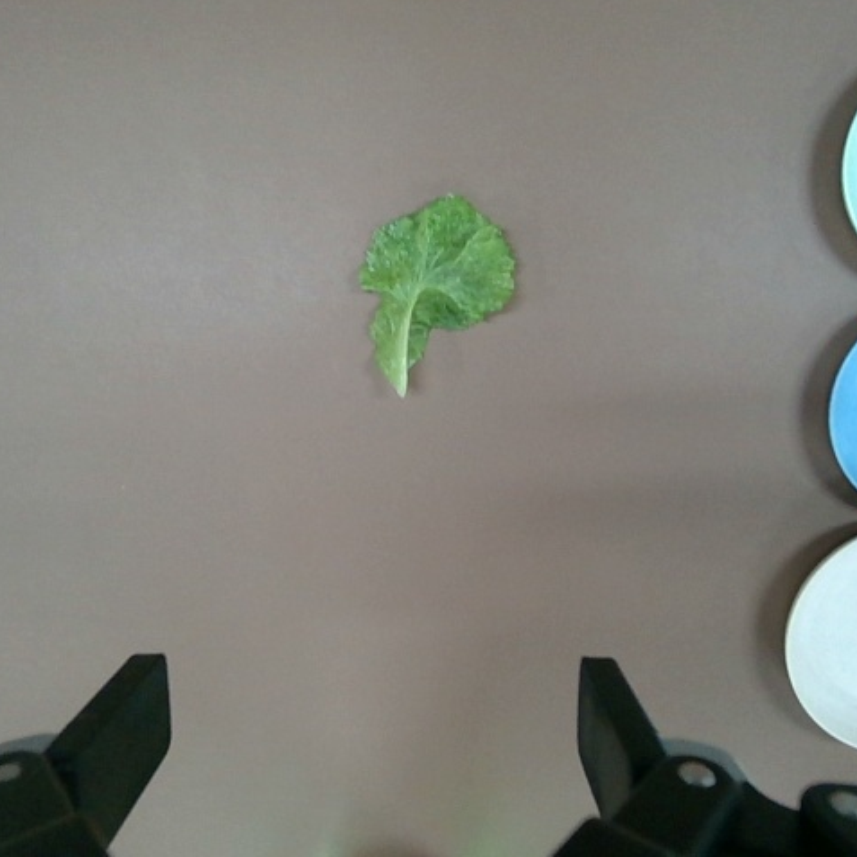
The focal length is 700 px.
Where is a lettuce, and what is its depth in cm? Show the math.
Location: (437, 265)
Edges: (371, 330), (490, 223)
Size in pixels = √((490 - 371)² + (330 - 223)²) = 160 px
True size ≈ 13.7 cm
Distance = focal length · true size / size in pixels = 700 · 13.7 / 160 = 59.9 cm
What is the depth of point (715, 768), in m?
0.105
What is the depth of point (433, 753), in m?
0.680
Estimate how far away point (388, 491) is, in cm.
64.0
